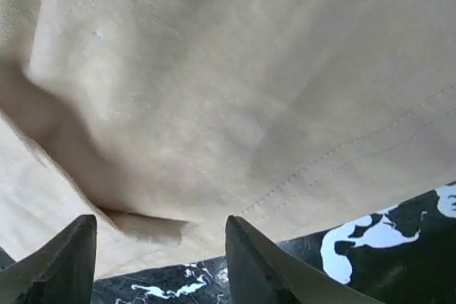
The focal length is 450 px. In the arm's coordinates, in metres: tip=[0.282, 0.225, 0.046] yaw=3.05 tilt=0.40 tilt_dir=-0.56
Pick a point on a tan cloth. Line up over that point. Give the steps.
Tan cloth: at (288, 56)
Where the gripper would land: (193, 154)
Offset right in the image ≈ 0.030 m
Offset up in the image ≈ 0.048 m
Image right, in the arm's axes = (cos(yaw), sin(yaw)) = (cos(3.05), sin(3.05)) = (-0.996, 0.091)
Image up, in the arm's axes = (-sin(yaw), cos(yaw)) = (-0.091, -0.996)
Move = offset right · image right + offset up · image up = 0.030 · (-0.996, 0.091) + 0.048 · (-0.091, -0.996) = (-0.034, -0.045) m
Goal = tip + move = (0.282, 0.225) + (-0.034, -0.045) = (0.248, 0.180) m
Length of the move = √((-0.034)² + (-0.045)²) = 0.056 m
Already lined up (within 0.02 m)? 0.056 ≥ 0.02, so no
